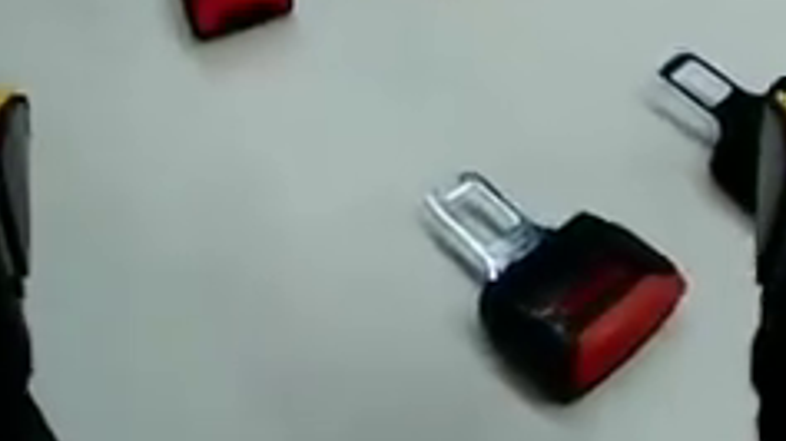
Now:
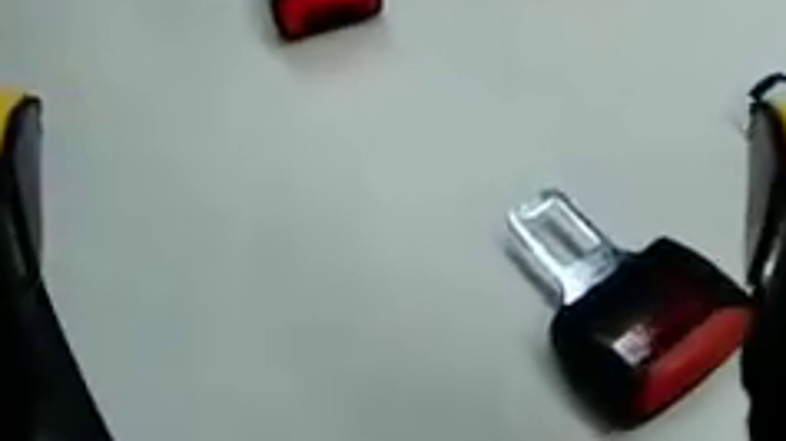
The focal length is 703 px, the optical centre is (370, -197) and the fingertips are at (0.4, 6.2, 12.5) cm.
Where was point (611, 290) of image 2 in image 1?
[535, 264]
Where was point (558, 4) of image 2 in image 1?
out of view
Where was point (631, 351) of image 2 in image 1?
[559, 322]
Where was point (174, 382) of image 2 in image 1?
[112, 376]
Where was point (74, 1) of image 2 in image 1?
out of view
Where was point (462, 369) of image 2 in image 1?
[394, 349]
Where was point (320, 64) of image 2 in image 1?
[232, 61]
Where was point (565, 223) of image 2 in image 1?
[484, 203]
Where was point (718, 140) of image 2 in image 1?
[632, 123]
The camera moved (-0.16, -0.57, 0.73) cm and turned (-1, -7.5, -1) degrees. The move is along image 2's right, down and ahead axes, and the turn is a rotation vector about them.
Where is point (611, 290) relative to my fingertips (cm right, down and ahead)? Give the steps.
Same point in image 1: (535, 264)
Lens distortion: too large to triangulate
Depth ~ 15.1 cm
Right of the camera ~ 6.6 cm
Down from the camera ~ 13.4 cm
Offset = (right, down, depth) - fingertips = (6.6, 13.4, 15.1) - (0.4, 6.2, 12.5) = (6.2, 7.2, 2.6) cm
Is that point where the fingertips would close? no
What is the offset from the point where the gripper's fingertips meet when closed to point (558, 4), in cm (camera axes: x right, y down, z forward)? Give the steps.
Same point in image 1: out of view, so can't triangulate
Depth ~ 29.7 cm
Right of the camera ~ 8.4 cm
Down from the camera ~ 9.0 cm
Offset = (right, down, depth) - fingertips = (8.4, 9.0, 29.7) - (0.4, 6.2, 12.5) = (8.0, 2.8, 17.2) cm
Is that point where the fingertips would close? no
